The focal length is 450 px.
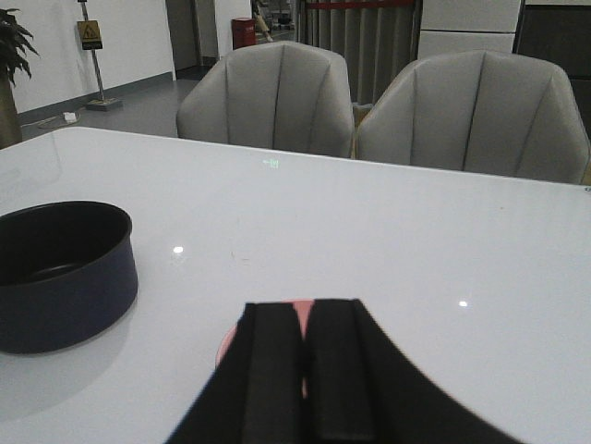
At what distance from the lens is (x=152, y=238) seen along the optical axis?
24.93 inches

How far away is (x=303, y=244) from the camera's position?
0.614 metres

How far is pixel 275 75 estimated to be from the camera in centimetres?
123.4

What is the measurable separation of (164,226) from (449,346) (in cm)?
42.0

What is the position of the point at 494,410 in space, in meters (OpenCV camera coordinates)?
(0.166, 0.163, 0.377)

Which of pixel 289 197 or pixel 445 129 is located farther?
pixel 445 129

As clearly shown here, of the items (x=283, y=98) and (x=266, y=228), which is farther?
(x=283, y=98)

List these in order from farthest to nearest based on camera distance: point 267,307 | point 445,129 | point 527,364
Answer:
point 445,129 → point 527,364 → point 267,307

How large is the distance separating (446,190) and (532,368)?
390 millimetres

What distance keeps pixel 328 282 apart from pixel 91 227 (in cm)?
29.2

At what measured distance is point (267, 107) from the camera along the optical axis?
4.099ft

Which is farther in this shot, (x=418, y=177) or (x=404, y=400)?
(x=418, y=177)

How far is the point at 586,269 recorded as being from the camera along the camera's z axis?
21.78 inches

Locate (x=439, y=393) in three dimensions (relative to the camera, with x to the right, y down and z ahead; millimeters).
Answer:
(25, 31, 79)

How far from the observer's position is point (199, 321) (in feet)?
1.570

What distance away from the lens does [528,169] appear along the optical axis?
3.245 ft

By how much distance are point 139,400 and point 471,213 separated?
1.708ft

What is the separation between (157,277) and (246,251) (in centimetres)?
11.6

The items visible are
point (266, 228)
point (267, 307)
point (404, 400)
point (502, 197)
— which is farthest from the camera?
point (502, 197)

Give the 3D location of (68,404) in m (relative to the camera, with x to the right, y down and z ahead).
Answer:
(-0.189, 0.163, 0.388)

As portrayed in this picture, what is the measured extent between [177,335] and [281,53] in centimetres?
95.0

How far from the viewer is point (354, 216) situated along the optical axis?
26.82 inches

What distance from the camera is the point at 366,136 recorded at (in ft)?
3.487
